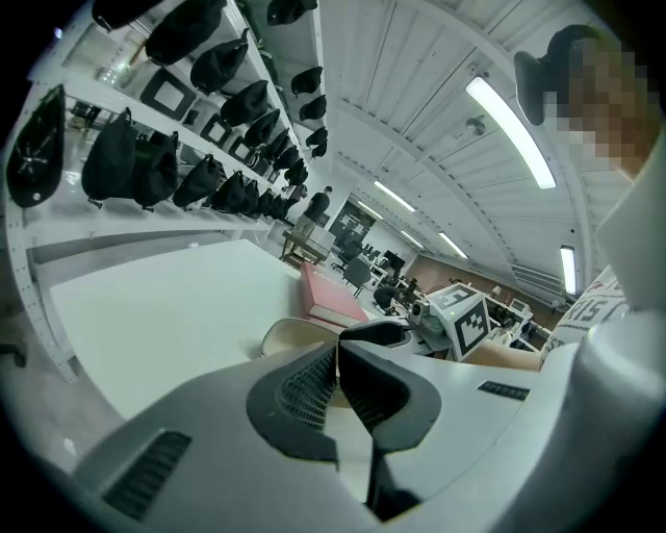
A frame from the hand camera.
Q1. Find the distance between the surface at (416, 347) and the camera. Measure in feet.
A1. around 0.5 feet

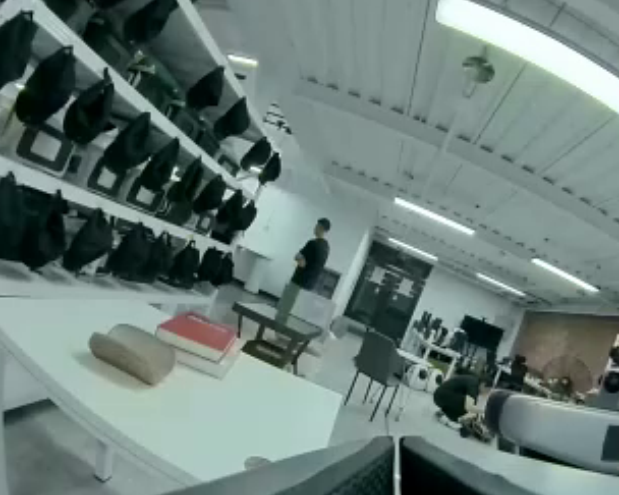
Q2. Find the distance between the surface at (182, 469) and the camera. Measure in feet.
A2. around 1.3 feet

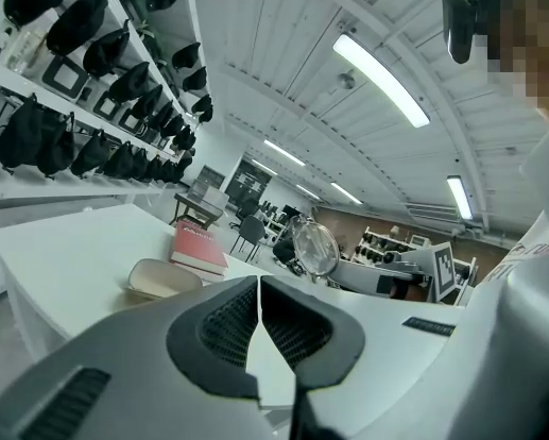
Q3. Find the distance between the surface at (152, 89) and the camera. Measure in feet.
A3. around 2.0 feet

